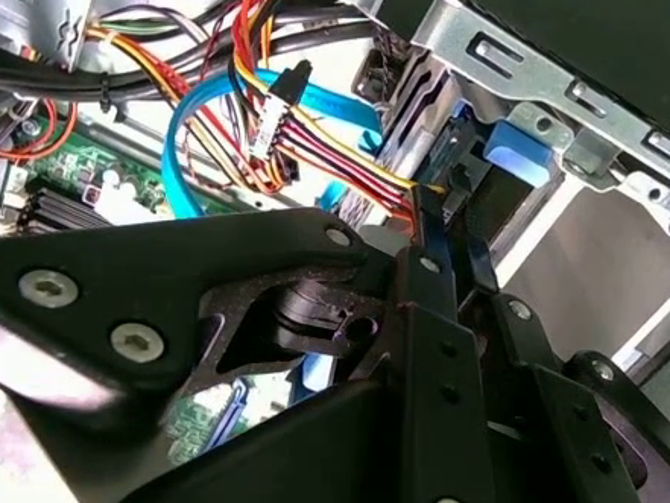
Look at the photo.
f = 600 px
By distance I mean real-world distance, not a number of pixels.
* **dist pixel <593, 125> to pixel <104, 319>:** 10.8 centimetres
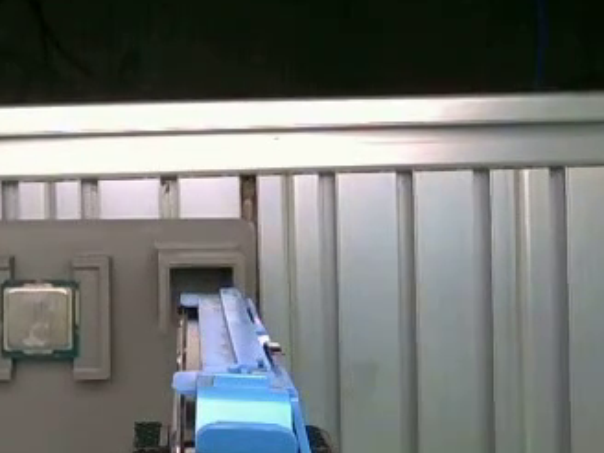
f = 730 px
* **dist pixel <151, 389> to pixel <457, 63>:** 102.8 centimetres
